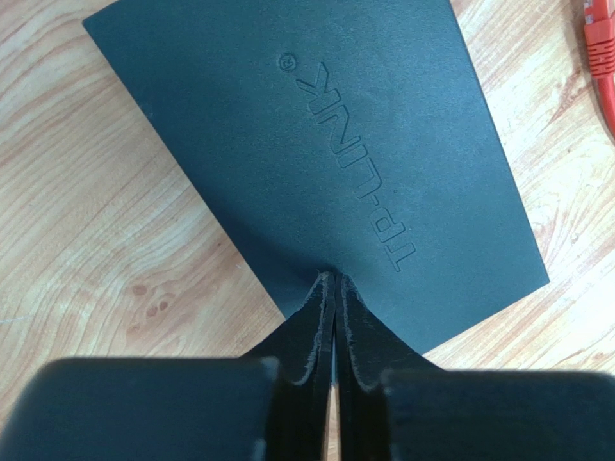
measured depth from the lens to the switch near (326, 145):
5.4 in
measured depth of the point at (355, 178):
5.6 in
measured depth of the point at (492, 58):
6.2 in
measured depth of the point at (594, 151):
6.9 in
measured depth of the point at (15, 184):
6.1 in
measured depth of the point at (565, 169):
6.9 in
